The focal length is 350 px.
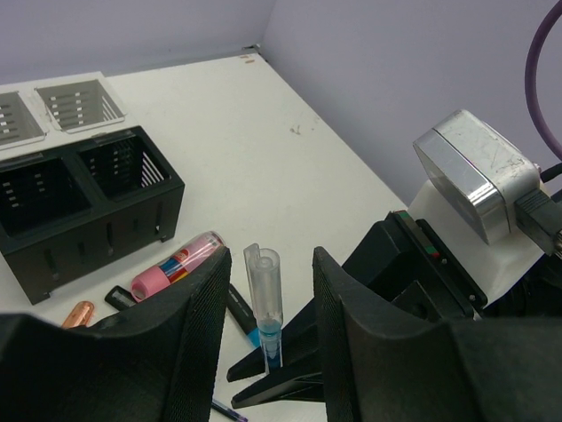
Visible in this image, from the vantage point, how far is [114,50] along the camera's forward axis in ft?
2.201

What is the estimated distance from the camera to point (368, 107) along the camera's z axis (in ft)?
2.539

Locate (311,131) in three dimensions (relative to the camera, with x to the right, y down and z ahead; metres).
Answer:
(0.068, -0.177, 0.777)

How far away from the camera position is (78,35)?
606 mm

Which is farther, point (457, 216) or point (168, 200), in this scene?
point (168, 200)

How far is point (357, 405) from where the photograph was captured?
0.073m

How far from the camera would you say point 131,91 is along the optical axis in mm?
657

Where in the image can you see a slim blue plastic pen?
[264, 290]

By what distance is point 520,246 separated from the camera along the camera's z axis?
0.433ft

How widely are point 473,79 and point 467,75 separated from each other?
0.013 meters

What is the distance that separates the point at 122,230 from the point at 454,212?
1.197 feet

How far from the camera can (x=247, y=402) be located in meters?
0.182

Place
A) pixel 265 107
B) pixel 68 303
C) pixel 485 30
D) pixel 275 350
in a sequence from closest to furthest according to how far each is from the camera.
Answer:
1. pixel 275 350
2. pixel 68 303
3. pixel 485 30
4. pixel 265 107

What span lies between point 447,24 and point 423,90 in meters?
0.117

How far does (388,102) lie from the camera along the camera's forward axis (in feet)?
2.409

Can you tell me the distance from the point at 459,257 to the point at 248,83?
28.80 inches

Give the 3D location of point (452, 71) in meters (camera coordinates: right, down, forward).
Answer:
(0.314, -0.255, 0.624)

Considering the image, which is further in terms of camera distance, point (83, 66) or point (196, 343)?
point (83, 66)
